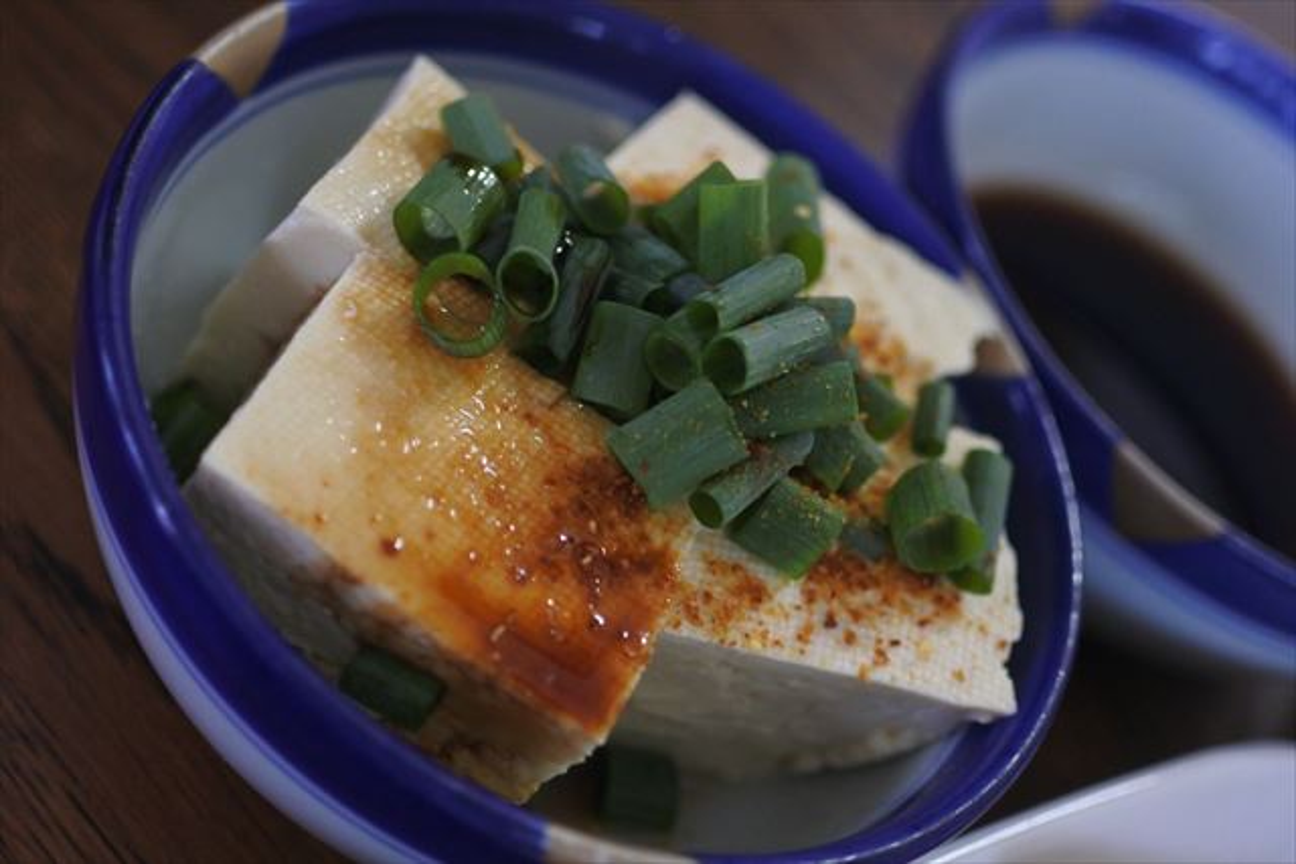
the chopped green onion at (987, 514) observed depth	20 cm
